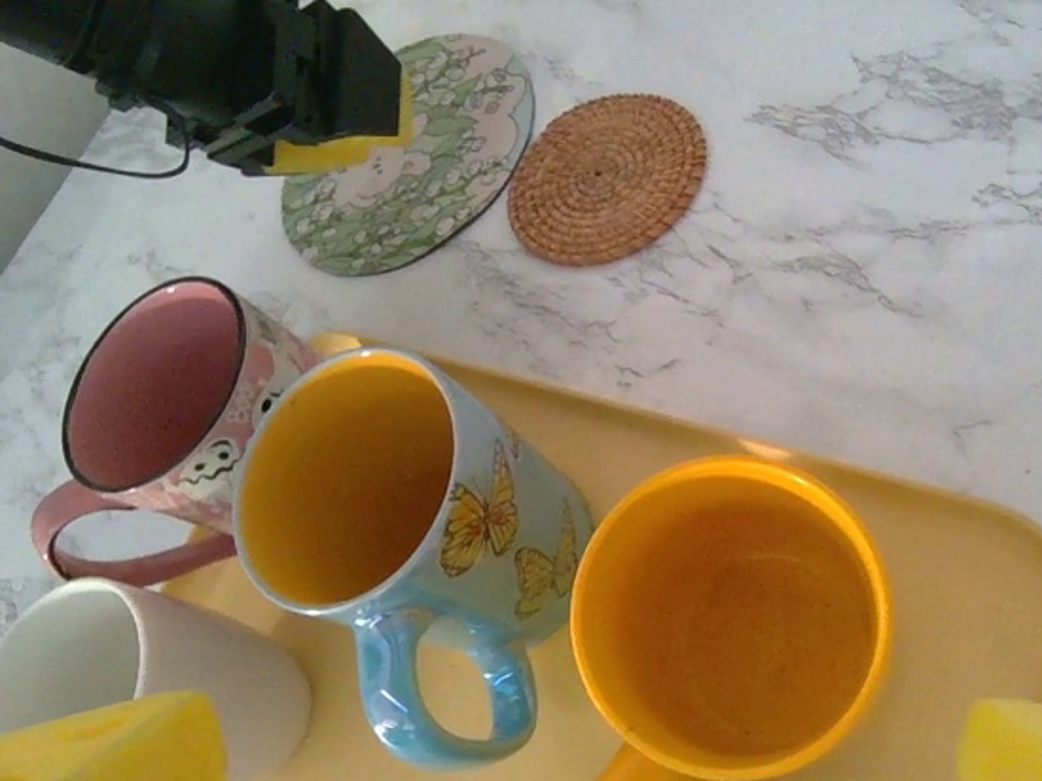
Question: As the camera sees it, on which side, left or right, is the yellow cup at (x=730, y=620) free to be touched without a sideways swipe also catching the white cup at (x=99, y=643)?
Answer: right

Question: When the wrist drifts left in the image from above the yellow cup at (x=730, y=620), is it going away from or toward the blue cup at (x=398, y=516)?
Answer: toward

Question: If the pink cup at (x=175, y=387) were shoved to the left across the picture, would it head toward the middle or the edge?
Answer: the edge

